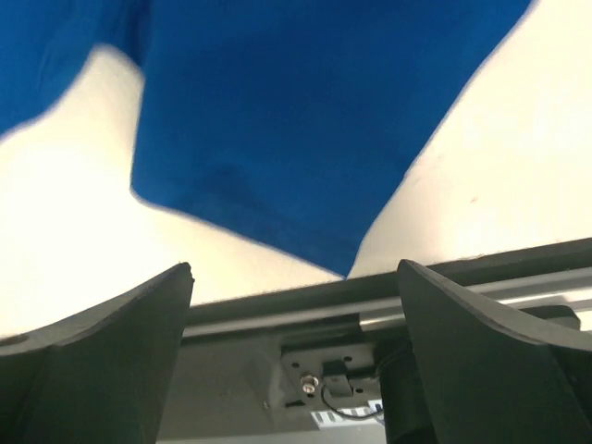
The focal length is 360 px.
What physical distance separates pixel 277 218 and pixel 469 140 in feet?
0.366

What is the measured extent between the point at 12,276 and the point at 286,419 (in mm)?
256

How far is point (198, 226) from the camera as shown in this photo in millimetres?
226

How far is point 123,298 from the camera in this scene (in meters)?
0.100

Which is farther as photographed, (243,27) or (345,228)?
(345,228)

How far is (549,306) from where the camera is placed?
0.751ft

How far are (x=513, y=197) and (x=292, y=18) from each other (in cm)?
14.9

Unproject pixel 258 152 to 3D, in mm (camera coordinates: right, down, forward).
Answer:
(-22, -37, 189)

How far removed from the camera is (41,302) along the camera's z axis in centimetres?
27.8

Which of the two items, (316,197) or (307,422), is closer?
(316,197)

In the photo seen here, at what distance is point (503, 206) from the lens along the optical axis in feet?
0.655

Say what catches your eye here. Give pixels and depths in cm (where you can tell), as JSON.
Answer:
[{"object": "blue sleeve", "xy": [278, 111], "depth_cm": 17.8}, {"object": "black rail", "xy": [444, 268]}]

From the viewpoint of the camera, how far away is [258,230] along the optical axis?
215mm

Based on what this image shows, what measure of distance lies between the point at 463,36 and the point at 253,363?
0.850ft

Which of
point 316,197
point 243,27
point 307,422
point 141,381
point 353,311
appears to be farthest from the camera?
point 307,422

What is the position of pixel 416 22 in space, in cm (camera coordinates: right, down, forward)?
(5.1, -8.7, 15.4)

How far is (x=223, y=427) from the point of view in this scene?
1.123ft

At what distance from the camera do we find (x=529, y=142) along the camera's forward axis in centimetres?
18.1
